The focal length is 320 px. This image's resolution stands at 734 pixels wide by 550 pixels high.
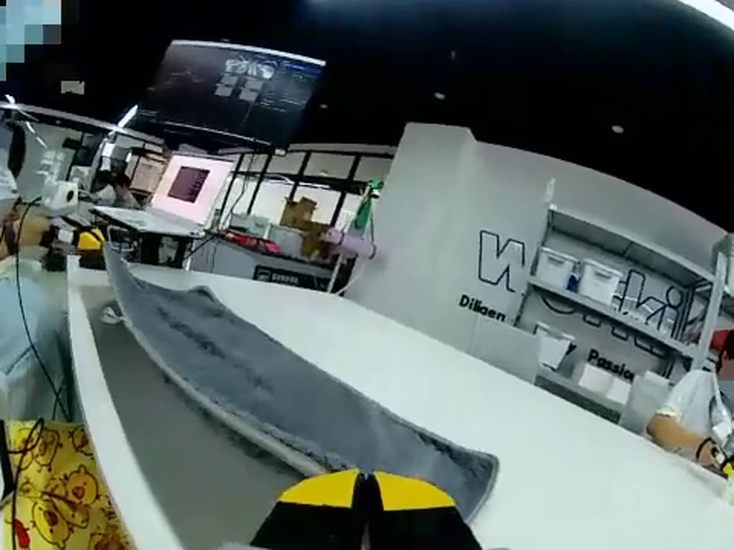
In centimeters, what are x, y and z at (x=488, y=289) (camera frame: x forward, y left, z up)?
(263.2, -104.1, -10.8)

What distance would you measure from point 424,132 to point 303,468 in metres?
3.488

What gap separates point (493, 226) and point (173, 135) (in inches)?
100.47

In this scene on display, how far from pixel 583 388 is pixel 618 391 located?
0.304 metres

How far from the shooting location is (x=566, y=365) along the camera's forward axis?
6.962 feet

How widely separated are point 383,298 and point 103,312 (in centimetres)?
276.3

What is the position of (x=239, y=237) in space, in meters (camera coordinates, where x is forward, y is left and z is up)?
(2.677, 1.117, 0.351)

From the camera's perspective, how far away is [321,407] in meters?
0.372

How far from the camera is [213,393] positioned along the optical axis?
0.310 metres

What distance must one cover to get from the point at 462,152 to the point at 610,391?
2508 millimetres

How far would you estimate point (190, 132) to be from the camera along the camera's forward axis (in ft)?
2.707

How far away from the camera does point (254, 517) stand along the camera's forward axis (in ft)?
0.573

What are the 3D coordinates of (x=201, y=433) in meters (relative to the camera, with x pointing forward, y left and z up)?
(0.248, 0.158, -0.144)

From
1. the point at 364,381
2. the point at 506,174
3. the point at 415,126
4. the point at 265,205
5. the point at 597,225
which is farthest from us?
the point at 265,205

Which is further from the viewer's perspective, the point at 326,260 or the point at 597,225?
the point at 326,260

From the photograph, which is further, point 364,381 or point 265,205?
point 265,205

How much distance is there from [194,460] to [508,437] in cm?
47.3

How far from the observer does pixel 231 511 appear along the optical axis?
0.564ft

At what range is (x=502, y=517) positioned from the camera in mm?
243

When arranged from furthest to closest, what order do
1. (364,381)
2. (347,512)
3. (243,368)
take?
1. (364,381)
2. (243,368)
3. (347,512)

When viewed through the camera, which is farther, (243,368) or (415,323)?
(415,323)

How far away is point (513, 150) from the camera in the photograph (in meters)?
2.743

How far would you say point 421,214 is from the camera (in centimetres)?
307.2
